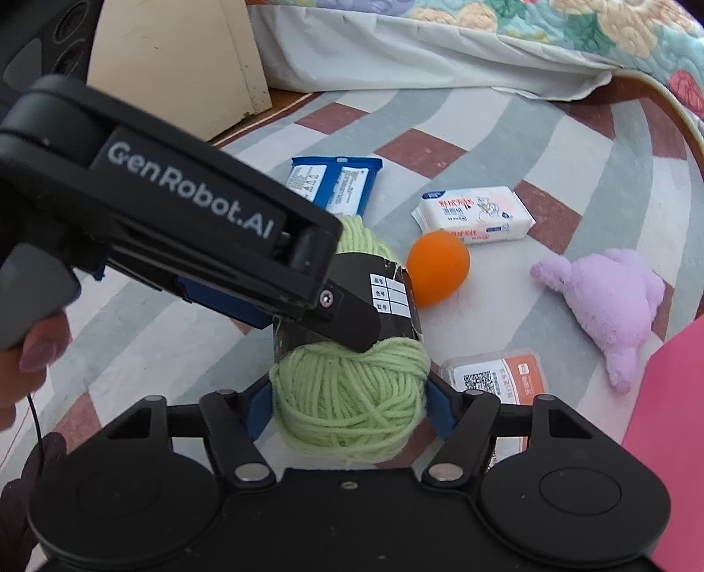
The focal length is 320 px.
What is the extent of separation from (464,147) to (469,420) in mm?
306

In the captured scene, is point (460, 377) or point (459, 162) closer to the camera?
point (460, 377)

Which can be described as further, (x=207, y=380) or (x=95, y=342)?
(x=95, y=342)

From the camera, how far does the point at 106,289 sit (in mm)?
258

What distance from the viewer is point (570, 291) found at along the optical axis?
0.179 meters

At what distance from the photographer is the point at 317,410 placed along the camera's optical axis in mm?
111

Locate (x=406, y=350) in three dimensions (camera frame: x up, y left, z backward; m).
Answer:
(-0.017, -0.022, -0.119)

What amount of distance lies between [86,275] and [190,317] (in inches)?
6.98

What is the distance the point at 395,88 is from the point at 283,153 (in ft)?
0.582

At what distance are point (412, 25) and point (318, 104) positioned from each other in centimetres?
16.7

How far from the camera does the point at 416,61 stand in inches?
12.48

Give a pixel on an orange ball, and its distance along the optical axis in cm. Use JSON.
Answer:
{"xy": [438, 269], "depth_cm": 18.9}

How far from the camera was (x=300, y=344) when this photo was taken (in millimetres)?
119

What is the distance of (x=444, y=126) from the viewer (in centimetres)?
31.7

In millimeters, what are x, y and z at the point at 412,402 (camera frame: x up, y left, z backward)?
(-36, -23, -114)

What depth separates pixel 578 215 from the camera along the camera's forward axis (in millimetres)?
239

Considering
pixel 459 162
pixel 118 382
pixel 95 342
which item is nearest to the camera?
pixel 118 382

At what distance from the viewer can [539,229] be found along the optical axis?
23.5 centimetres
